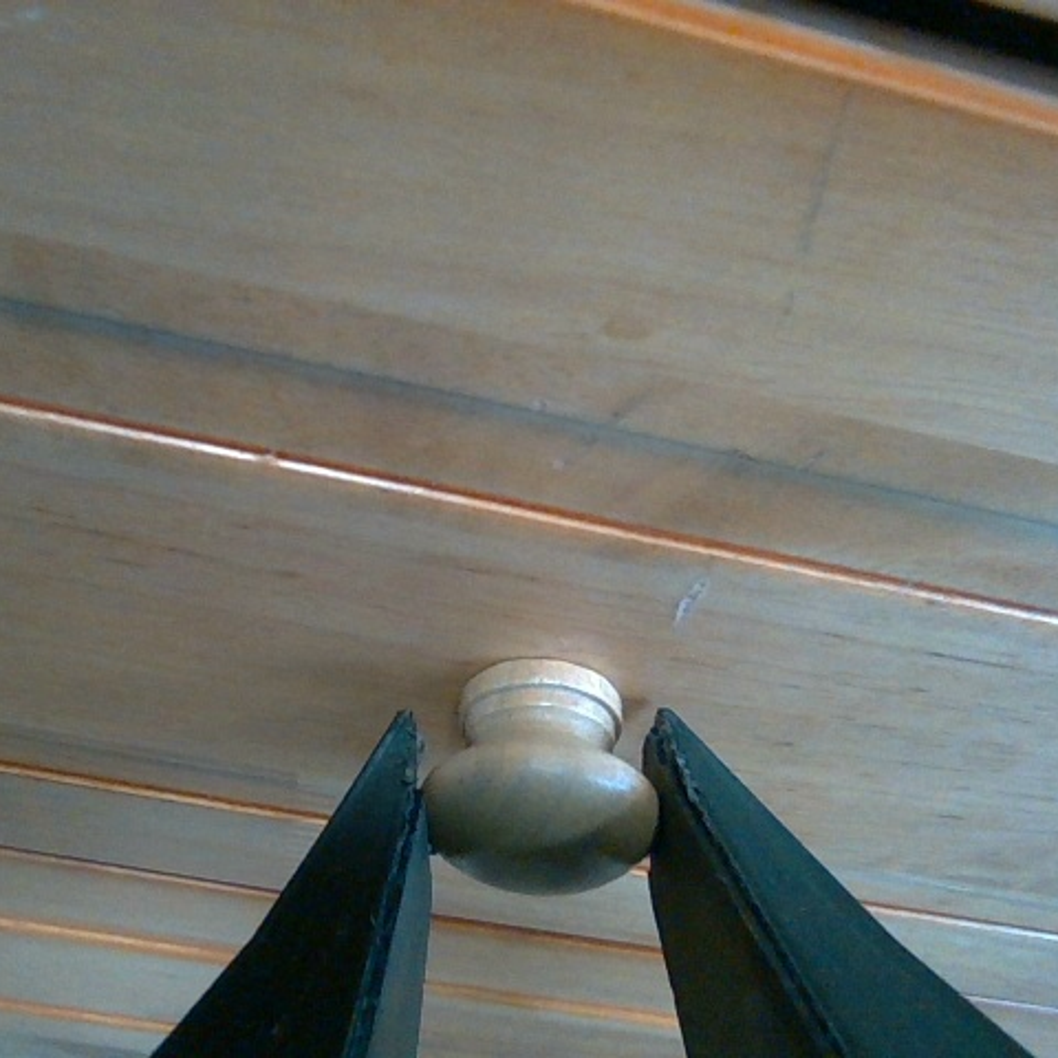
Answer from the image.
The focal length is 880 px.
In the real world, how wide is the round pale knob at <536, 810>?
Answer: 2.1 cm
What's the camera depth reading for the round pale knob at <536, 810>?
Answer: 8.6 cm
